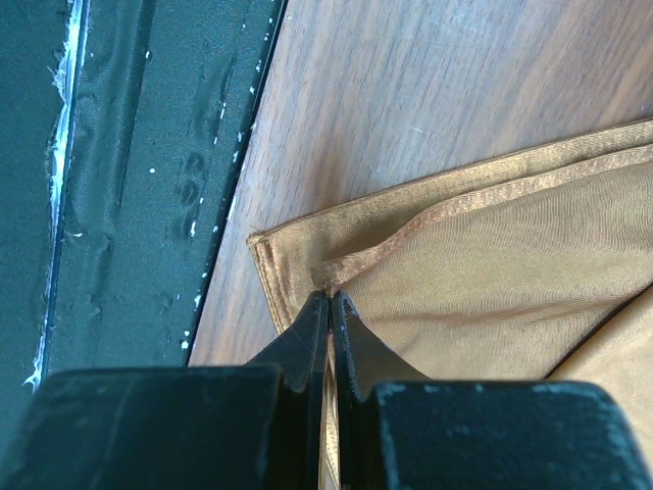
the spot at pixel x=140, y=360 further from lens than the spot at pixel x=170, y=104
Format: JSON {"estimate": true}
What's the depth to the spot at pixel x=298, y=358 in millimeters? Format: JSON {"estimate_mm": 84}
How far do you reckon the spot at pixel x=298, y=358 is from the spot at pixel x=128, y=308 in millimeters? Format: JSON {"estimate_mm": 126}
